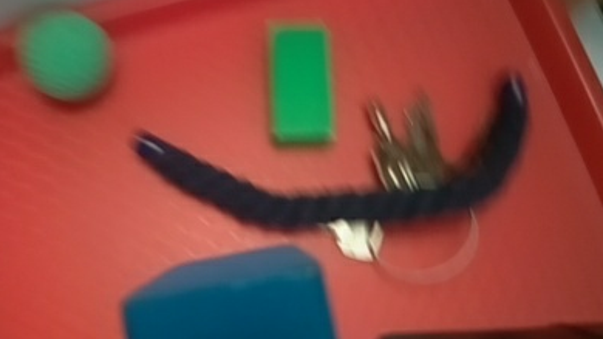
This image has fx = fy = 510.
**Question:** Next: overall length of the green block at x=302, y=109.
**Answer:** 0.061 m.

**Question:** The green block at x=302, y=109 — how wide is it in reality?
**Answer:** 0.030 m.

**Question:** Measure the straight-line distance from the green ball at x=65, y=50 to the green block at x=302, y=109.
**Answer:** 0.116 m.

